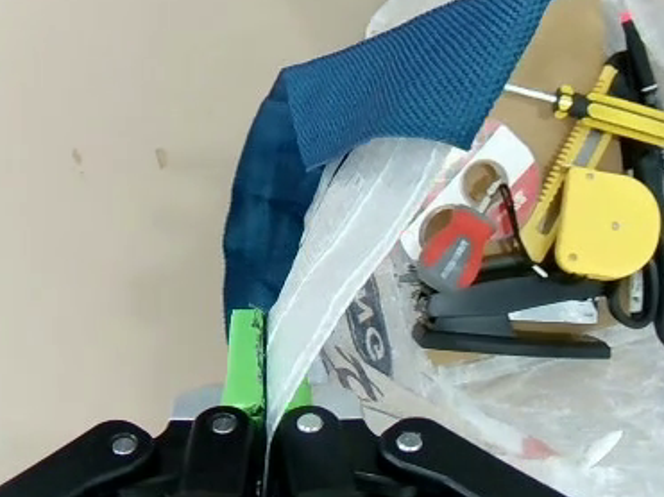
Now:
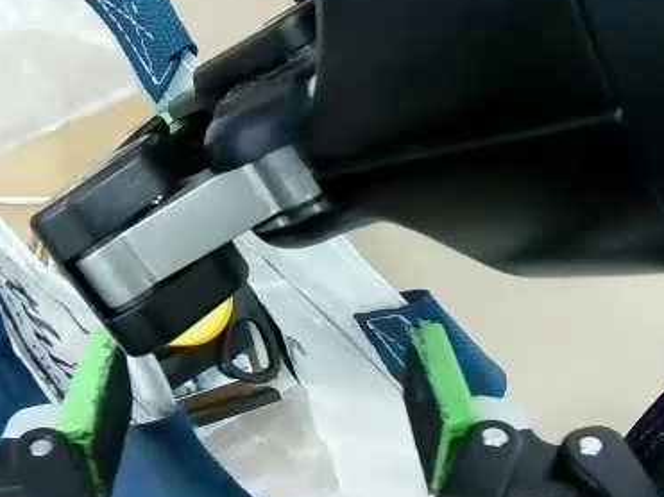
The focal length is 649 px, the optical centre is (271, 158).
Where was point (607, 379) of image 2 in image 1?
out of view
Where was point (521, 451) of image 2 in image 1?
on the gripper
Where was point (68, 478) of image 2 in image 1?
on the gripper
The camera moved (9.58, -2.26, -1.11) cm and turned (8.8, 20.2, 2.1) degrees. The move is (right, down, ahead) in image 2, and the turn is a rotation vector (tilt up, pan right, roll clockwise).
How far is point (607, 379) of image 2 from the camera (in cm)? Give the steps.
Same point in image 1: out of view, so can't triangulate
Depth ≈ 50.5 cm
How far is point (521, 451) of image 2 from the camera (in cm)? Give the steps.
Same point in image 1: it moves with the camera, so can't triangulate
Depth ≈ 9.3 cm
